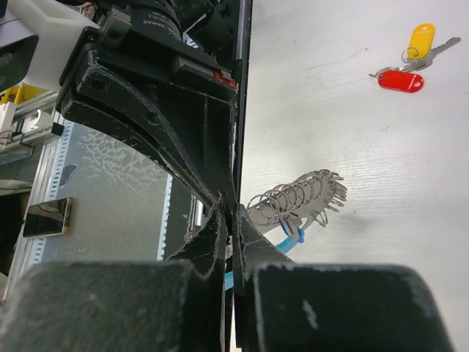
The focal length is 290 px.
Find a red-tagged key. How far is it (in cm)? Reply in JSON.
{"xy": [399, 81], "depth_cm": 33.4}
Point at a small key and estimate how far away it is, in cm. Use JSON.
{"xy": [429, 59], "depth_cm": 32.8}
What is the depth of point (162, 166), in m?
0.19
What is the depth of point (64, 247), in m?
0.58
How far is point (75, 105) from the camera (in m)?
0.16
